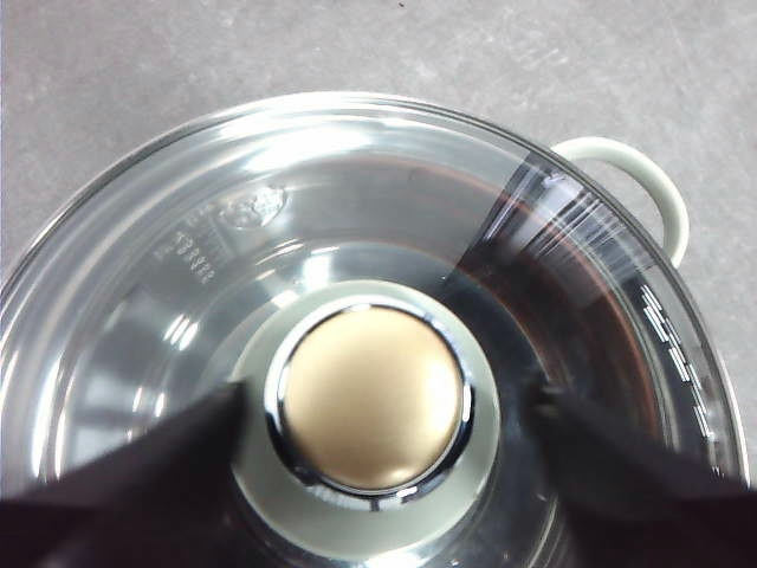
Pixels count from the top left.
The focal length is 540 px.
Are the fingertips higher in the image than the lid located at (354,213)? No.
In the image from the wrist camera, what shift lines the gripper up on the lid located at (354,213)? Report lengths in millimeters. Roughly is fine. Left: 13 millimeters / up: 22 millimeters.
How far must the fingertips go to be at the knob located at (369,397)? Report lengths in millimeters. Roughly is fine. About 10 millimeters.
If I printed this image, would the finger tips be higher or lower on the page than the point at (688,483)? Higher.
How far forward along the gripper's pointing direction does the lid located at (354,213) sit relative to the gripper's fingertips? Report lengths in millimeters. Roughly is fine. About 101 millimeters.
